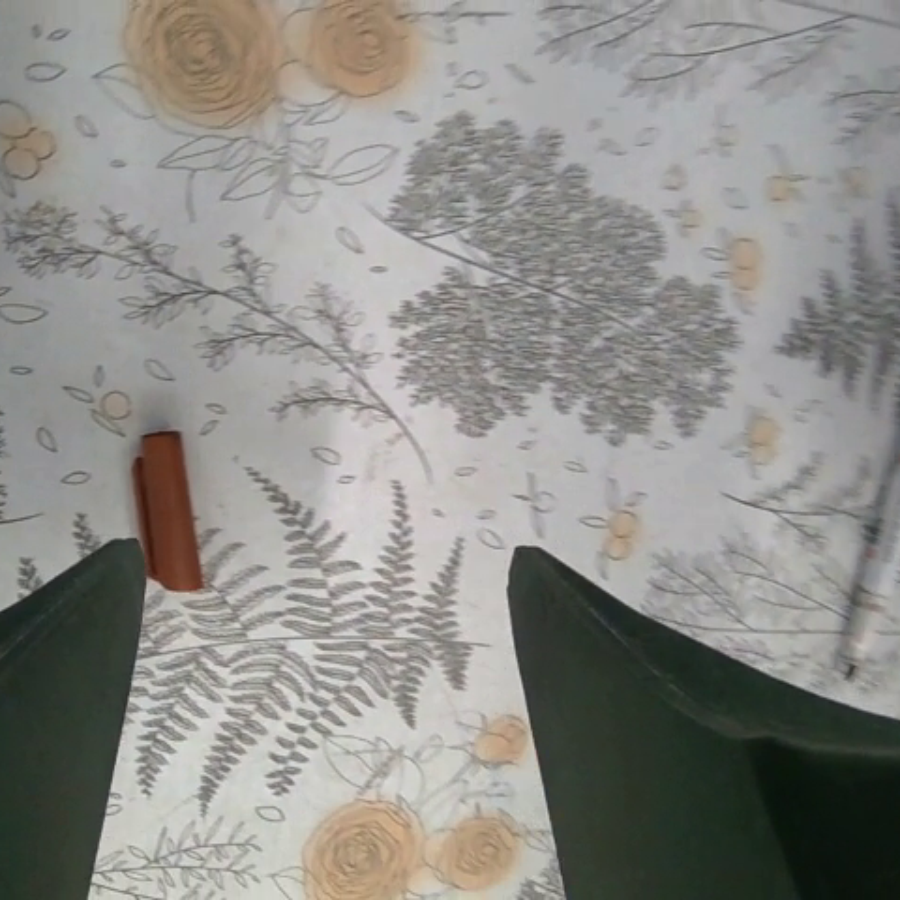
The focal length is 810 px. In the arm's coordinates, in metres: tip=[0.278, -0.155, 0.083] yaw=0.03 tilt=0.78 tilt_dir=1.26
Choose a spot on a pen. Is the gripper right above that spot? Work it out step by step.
Pen: pixel (887, 542)
Where the gripper would land: (245, 487)
Error right in the picture ≈ 0.235 m
Error up in the picture ≈ -0.031 m
Picture right, in the arm's axes = (cos(yaw), sin(yaw)) = (cos(0.03), sin(0.03)) = (1.000, 0.030)
Picture up, in the arm's axes = (-sin(yaw), cos(yaw)) = (-0.030, 1.000)
Move = error right * picture right + error up * picture up = 0.235 * (1.000, 0.030) + (-0.031) * (-0.030, 1.000) = (0.236, -0.024) m
Target = tip + move = (0.278, -0.155) + (0.236, -0.024) = (0.514, -0.179) m
Length of the move = sqrt(0.236^2 + (-0.024)^2) = 0.237 m
Lined up (within 0.02 m)? 0.237 >= 0.02, so no
